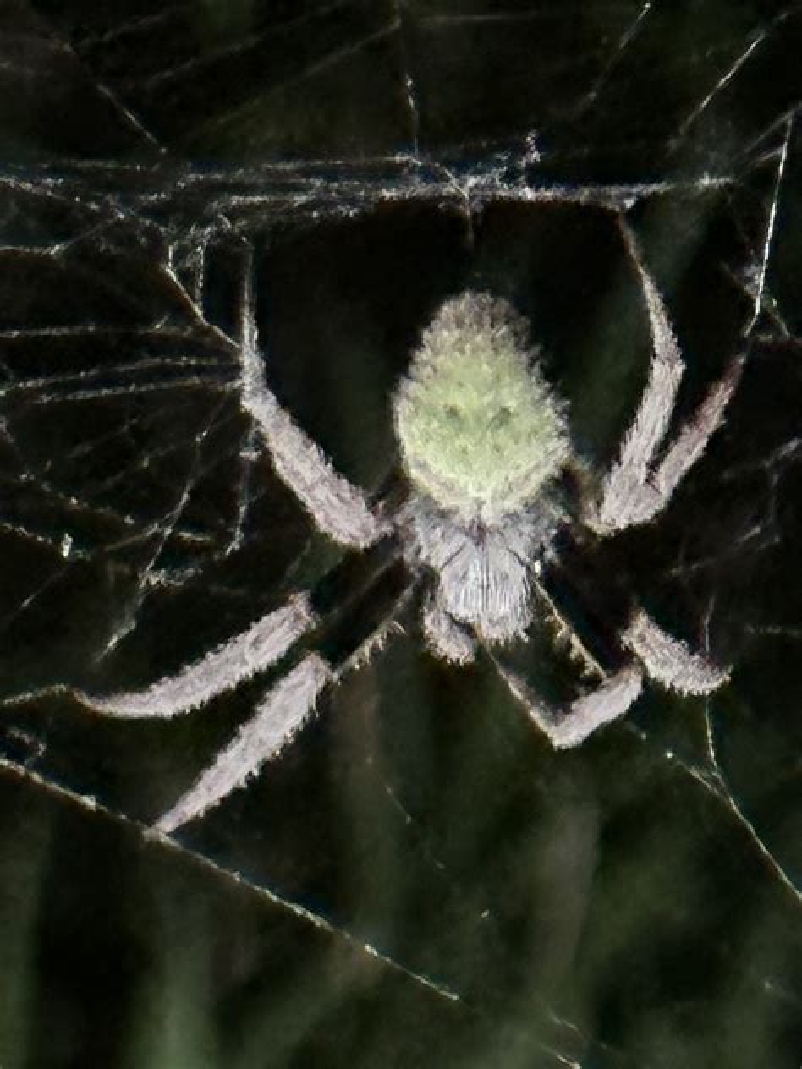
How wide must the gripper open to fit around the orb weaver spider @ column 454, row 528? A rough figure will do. 36mm
